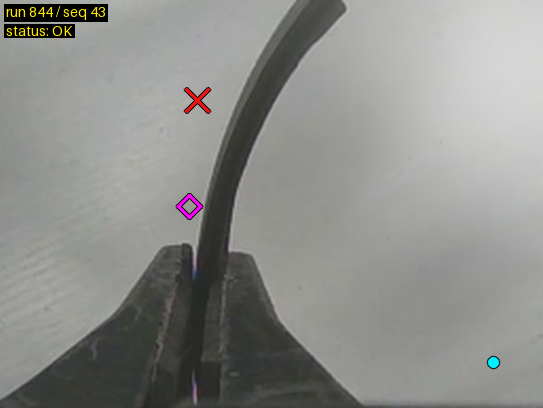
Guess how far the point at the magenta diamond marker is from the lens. Around 26.5 cm.
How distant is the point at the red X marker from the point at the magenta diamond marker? About 3.4 cm apart.
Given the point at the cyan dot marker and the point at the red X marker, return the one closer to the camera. That would be the point at the red X marker.
